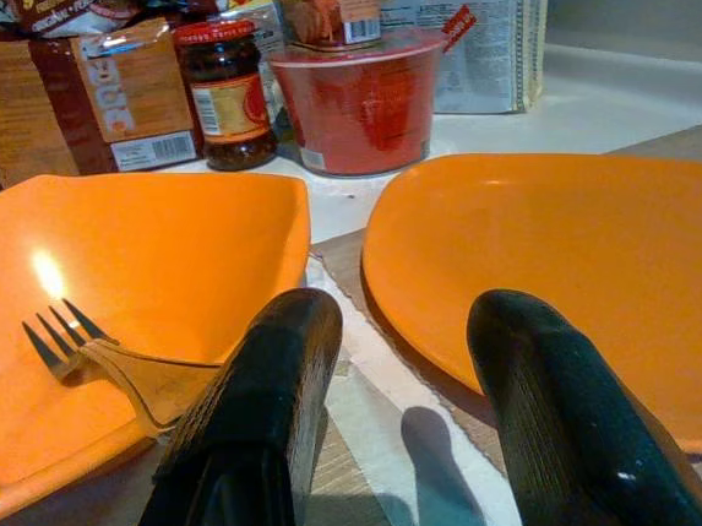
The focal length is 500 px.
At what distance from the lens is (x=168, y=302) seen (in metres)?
0.226

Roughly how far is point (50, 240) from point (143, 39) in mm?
213

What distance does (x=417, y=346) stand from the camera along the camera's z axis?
178 mm

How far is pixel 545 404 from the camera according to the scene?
6.6 cm

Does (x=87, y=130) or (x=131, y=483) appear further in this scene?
(x=87, y=130)

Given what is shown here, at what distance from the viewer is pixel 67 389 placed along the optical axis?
19.6 centimetres

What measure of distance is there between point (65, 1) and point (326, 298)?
1.243 ft

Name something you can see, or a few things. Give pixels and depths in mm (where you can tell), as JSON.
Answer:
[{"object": "fork", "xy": [86, 354], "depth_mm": 203}, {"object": "orange bowl", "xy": [141, 254]}]

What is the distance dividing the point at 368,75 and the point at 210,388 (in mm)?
289

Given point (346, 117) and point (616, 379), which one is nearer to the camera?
point (616, 379)

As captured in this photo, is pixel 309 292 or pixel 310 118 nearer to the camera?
pixel 309 292

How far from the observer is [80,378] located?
20.0 cm

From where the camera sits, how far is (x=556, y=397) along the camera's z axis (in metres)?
0.065

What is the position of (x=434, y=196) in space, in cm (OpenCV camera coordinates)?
(4.9, -3.9, 28.9)

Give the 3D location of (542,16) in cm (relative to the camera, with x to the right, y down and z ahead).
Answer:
(16.7, -21.5, 42.8)

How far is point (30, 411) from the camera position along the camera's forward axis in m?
0.189

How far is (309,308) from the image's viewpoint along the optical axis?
92 mm

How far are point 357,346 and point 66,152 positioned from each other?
0.325m
